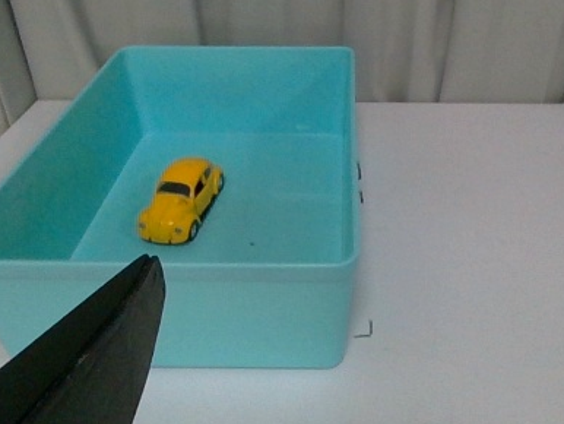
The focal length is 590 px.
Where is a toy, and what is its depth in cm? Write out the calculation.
Pixel: (181, 199)
Endpoints: (156, 243), (202, 160)
Apparent size = √((202 − 156)² + (243 − 160)²) = 95 px
True size ≈ 7.8 cm
Depth = focal length × true size ÷ apparent size = 590 × 7.8 ÷ 95 = 48.4 cm
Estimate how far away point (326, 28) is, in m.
0.627
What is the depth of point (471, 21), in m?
0.615
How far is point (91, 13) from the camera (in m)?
0.609
